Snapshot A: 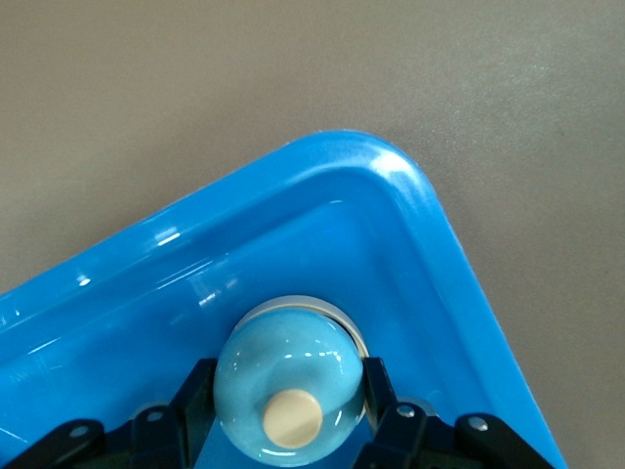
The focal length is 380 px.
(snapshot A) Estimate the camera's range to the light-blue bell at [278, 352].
about 4.9 in

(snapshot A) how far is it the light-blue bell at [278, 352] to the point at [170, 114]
about 4.6 in

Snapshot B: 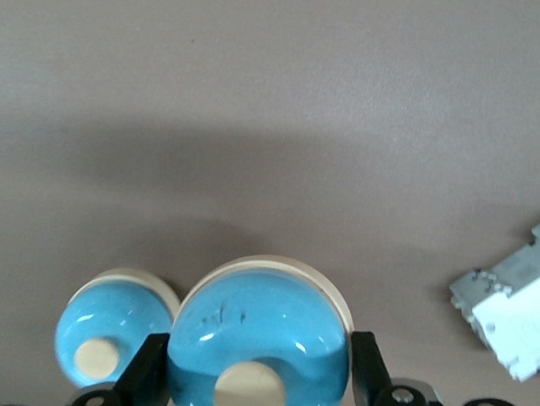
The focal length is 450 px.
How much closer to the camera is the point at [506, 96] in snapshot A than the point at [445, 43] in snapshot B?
2.3 in

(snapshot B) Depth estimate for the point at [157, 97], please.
about 9.1 in

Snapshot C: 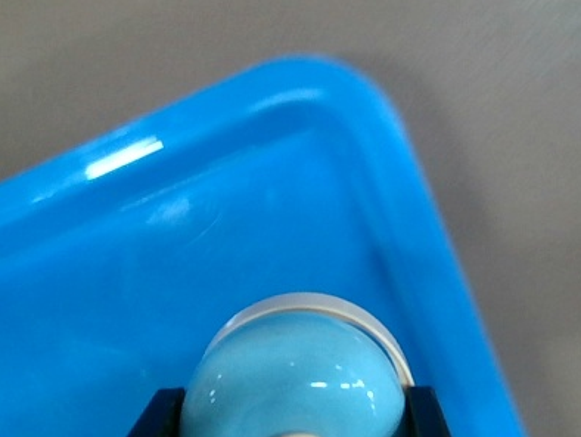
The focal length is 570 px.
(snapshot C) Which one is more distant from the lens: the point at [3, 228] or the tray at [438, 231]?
the point at [3, 228]

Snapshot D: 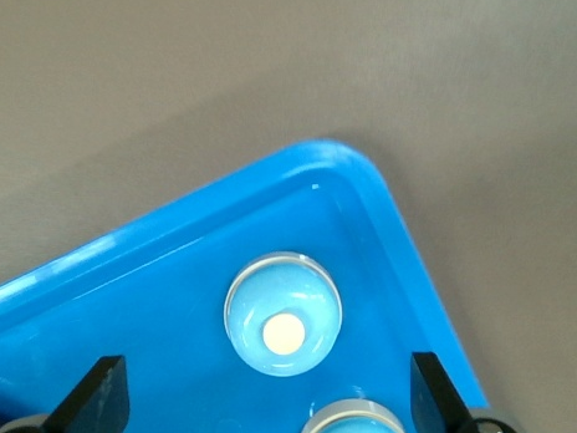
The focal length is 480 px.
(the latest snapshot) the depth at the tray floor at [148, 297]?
about 10.7 in

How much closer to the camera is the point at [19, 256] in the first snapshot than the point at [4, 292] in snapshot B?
3.0 in

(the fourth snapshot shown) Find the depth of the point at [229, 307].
about 9.7 in

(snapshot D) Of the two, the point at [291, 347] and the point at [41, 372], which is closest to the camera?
the point at [291, 347]

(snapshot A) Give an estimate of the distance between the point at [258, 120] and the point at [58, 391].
about 6.2 in

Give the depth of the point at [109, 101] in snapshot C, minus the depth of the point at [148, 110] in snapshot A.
2.4 in

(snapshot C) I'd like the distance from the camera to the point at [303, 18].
about 8.3 in

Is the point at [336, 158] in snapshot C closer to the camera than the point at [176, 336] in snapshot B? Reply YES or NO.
NO

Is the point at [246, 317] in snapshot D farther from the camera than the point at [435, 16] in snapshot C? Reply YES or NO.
YES

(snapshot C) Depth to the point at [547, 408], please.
about 8.4 in

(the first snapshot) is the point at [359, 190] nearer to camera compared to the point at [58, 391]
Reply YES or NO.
YES

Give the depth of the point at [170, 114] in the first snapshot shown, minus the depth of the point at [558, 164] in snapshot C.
-1.2 in

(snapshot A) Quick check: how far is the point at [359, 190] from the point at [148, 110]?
about 4.1 in

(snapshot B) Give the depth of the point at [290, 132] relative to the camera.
about 9.0 in

